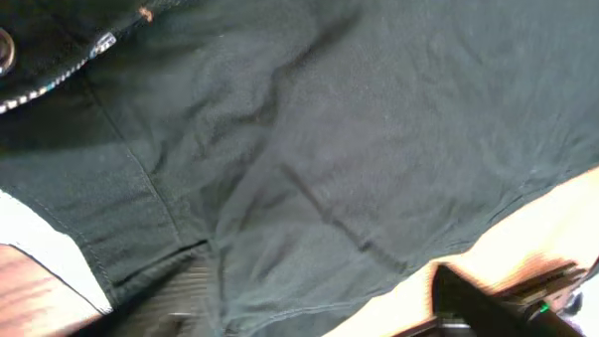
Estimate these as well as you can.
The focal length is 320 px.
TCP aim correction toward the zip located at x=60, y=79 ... left 9.1 cm, up 4.8 cm
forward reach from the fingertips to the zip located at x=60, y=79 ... 4.3 cm
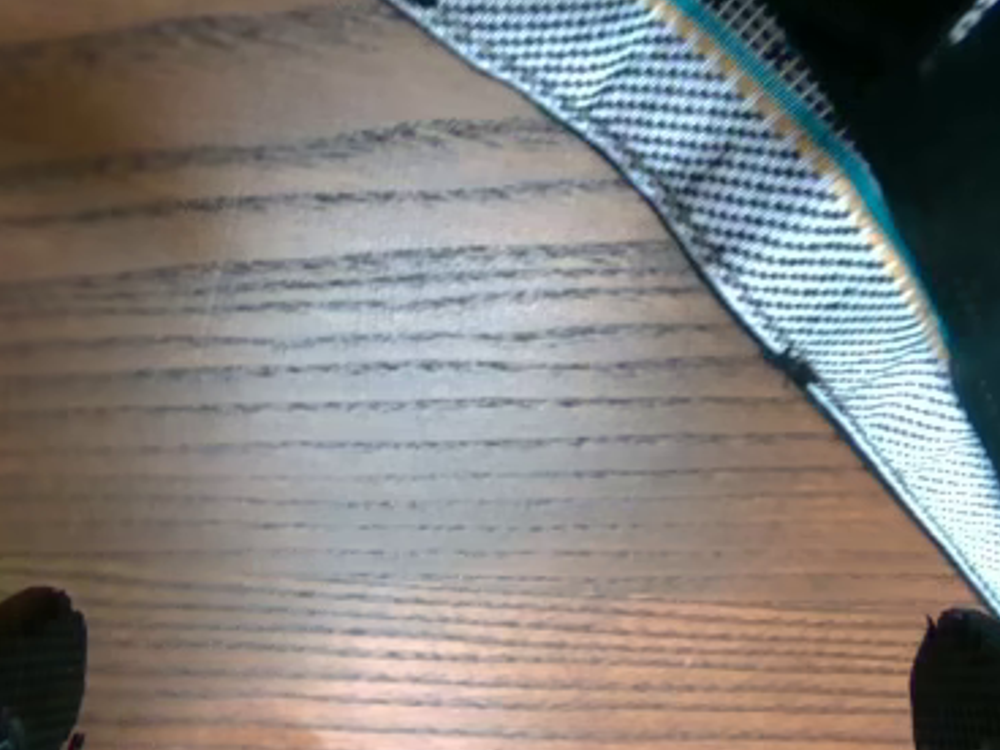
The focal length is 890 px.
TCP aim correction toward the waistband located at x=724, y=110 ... right 2.8 cm, up 4.8 cm
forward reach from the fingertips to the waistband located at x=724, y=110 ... 4.1 cm
